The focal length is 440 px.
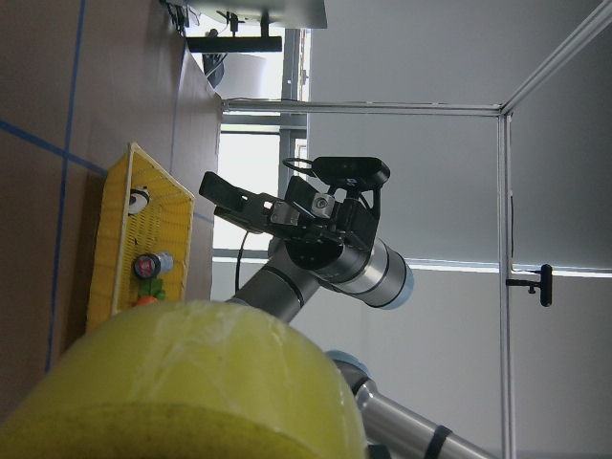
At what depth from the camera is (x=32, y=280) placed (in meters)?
0.586

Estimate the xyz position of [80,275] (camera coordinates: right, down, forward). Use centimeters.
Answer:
(-35.2, 7.0, 69.3)

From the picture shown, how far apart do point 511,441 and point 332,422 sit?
4.553 feet

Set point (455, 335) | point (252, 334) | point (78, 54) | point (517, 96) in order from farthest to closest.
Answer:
point (455, 335)
point (517, 96)
point (78, 54)
point (252, 334)

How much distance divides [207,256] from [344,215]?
977mm

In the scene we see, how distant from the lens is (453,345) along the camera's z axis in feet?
7.906

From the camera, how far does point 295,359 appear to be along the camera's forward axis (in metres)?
0.134

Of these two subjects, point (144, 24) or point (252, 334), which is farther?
point (144, 24)

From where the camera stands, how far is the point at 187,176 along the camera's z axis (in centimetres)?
117.0

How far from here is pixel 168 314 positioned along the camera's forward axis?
14.3 cm

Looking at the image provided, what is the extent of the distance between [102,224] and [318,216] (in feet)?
1.464

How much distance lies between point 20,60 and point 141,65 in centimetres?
34.9

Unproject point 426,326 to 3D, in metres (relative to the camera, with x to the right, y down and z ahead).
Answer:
(0.661, 0.521, 2.427)

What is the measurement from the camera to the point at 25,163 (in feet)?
1.845

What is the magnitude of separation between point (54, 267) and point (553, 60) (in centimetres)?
115.7

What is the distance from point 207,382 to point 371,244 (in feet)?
1.283

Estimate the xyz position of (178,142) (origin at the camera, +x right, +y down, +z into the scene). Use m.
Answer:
(-0.313, -0.217, 1.089)

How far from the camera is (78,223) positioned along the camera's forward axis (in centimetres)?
68.3

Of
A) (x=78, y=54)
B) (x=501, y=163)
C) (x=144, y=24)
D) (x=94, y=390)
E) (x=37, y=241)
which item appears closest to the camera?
(x=94, y=390)

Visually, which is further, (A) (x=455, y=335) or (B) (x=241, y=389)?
(A) (x=455, y=335)

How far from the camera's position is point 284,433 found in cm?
10.9

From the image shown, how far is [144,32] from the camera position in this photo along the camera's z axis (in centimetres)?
87.8

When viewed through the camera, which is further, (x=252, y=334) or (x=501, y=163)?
(x=501, y=163)
